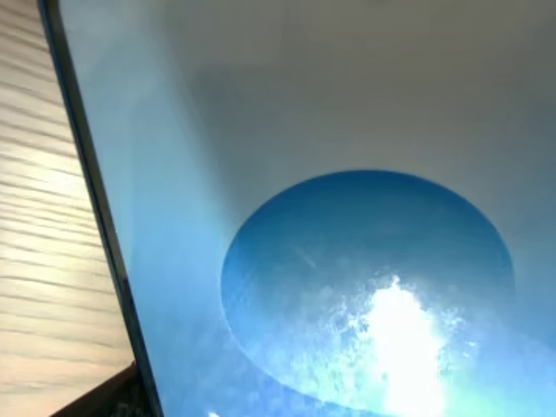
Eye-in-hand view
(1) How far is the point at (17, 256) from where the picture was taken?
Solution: 16 centimeters.
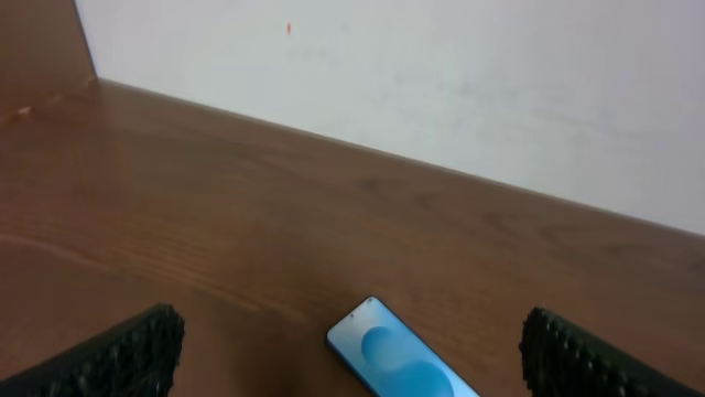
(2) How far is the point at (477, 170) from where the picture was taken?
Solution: 61 centimeters.
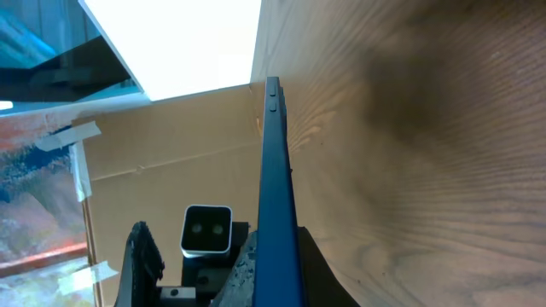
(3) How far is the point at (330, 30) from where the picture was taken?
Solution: 35 centimeters.
